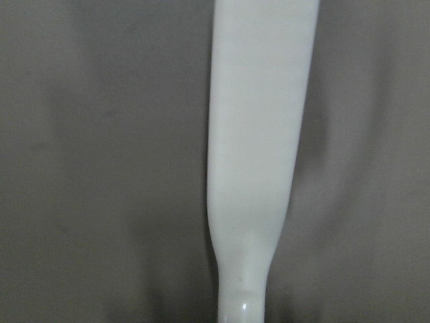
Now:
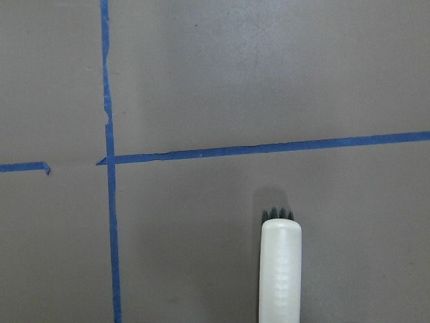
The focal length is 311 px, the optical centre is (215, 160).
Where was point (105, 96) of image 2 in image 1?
out of view
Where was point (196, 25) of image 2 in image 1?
out of view
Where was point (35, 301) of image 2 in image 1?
out of view
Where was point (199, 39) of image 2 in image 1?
out of view
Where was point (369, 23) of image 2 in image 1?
out of view
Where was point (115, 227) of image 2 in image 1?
out of view
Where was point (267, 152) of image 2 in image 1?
out of view
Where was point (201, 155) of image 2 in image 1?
out of view
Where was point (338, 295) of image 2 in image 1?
[334, 174]
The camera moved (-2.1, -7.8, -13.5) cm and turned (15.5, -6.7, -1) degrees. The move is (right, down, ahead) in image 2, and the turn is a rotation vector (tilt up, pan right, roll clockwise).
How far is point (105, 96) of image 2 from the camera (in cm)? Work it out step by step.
Same point in image 1: out of view, so can't triangulate
Estimated depth ≈ 38.7 cm
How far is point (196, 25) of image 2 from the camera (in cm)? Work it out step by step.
Same point in image 1: out of view, so can't triangulate
Estimated depth ≈ 37.8 cm
